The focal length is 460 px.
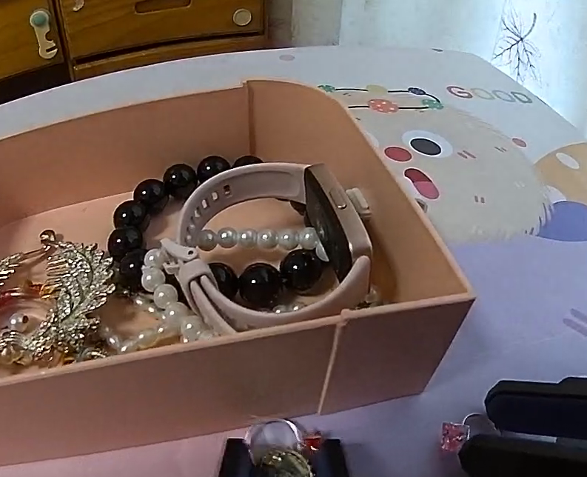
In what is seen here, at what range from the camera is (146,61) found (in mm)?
726

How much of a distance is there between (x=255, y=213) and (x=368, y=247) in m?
0.083

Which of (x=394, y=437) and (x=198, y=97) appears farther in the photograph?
(x=198, y=97)

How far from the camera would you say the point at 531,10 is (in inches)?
12.68

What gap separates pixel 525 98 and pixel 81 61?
670mm

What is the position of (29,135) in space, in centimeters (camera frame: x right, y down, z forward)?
(-11.2, -5.1, 17.2)

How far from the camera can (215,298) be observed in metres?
0.121

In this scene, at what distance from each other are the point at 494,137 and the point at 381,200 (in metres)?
0.173

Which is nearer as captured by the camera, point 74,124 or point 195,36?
point 74,124

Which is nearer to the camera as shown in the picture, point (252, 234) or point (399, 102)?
point (252, 234)

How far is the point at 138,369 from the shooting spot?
9.4 centimetres

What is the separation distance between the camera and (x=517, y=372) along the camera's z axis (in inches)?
5.81

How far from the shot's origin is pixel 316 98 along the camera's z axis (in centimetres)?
18.6

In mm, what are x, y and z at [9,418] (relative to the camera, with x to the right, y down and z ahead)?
(-73, 42, 94)

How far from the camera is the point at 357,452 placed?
0.124 metres

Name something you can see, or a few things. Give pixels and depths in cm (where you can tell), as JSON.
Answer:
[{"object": "silver hair comb", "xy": [32, 298], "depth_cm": 15.5}, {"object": "pink watch", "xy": [321, 216], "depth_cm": 14.7}, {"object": "red stone", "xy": [314, 442]}, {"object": "wooden dresser", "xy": [55, 31], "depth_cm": 63.1}, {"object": "pink box", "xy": [381, 372], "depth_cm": 12.2}]

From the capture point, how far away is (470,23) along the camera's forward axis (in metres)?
0.407

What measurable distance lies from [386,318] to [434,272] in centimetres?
2.8
